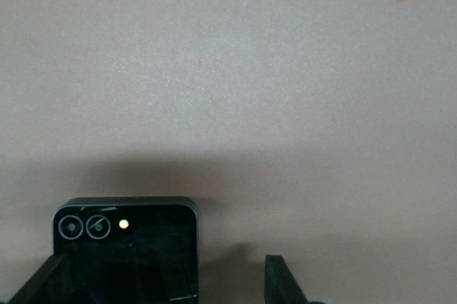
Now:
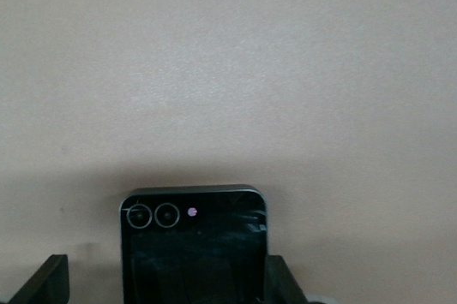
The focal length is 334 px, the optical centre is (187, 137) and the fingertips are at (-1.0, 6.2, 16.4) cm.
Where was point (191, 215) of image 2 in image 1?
[123, 227]
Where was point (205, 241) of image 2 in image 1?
[136, 252]
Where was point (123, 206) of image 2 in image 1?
[55, 217]
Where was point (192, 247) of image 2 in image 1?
[123, 257]
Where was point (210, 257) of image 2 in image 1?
[142, 266]
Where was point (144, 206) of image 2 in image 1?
[76, 218]
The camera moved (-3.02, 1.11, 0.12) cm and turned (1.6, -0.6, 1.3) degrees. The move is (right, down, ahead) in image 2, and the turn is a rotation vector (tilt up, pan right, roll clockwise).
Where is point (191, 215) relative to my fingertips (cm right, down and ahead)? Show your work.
Same point in image 1: (123, 227)
Lens distortion: small
With the camera's turn undone = (123, 227) rotated by (-1.6, 0.6, -1.3) degrees = (128, 238)
Disparity in x = 128 - 191 = -63 px
Pixels from centre = 128 - 187 = -59 px
Depth = (focal length * move right - pixels from centre * move ahead) / disparity = (334 * (-3.02) - (-59) * 0.12) / (-63) = (-1008.68 - (-7.08)) / (-63) = -1001.6 / (-63) = 15.9 cm
Right of the camera = (x - centre x) * depth / focal length = (191 - 187) * 15.9 / 334 = 0.2 cm
Down from the camera = (y - centre y) * depth / focal length = (215 - 137) * 15.9 / 334 = 3.7 cm
Offset = (right, down, depth) - fingertips = (0.2, 3.7, 15.9) - (-1.0, 6.2, 16.4) = (1.2, -2.5, -0.5) cm
Between the fingers? no
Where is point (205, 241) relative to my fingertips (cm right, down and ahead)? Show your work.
Same point in image 1: (136, 252)
Lens distortion: small
With the camera's turn undone = (136, 252) rotated by (-1.6, 0.6, -1.3) degrees = (142, 263)
Disparity in x = 142 - 205 = -63 px
Pixels from centre = 142 - 187 = -45 px
Depth = (focal length * move right - pixels from centre * move ahead) / disparity = (334 * (-3.02) - (-45) * 0.12) / (-63) = (-1008.68 - (-5.4)) / (-63) = -1003.28 / (-63) = 15.9 cm
Right of the camera = (x - centre x) * depth / focal length = (205 - 187) * 15.9 / 334 = 0.9 cm
Down from the camera = (y - centre y) * depth / focal length = (241 - 137) * 15.9 / 334 = 5.0 cm
Offset = (right, down, depth) - fingertips = (0.9, 5.0, 15.9) - (-1.0, 6.2, 16.4) = (1.9, -1.2, -0.5) cm
Between the fingers? maybe
